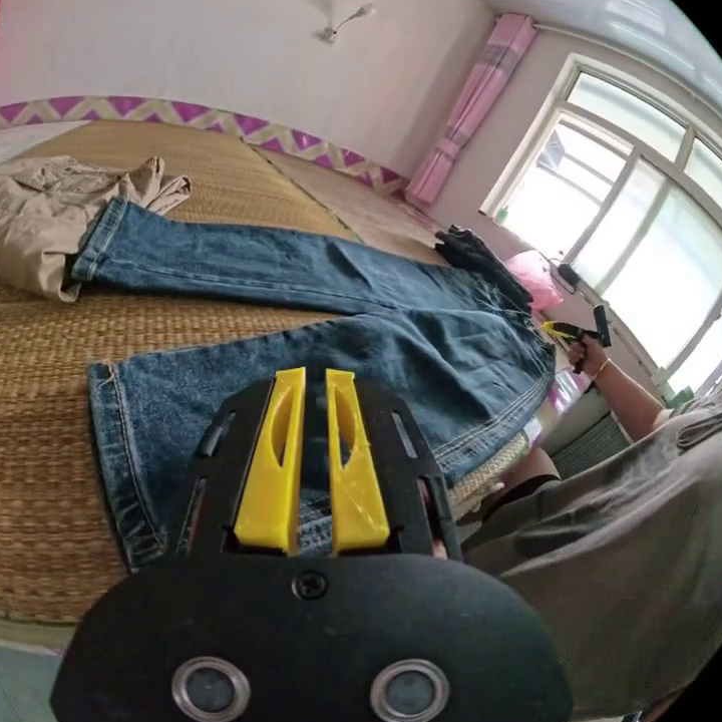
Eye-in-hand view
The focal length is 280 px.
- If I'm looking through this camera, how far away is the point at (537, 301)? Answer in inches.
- 50.9 inches
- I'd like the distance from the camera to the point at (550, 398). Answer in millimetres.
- 619 millimetres
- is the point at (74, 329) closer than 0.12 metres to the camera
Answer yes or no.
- No
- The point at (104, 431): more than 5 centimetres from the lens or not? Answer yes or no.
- Yes
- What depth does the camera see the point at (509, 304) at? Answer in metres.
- 0.905 metres
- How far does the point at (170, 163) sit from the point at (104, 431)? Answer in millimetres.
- 796 millimetres
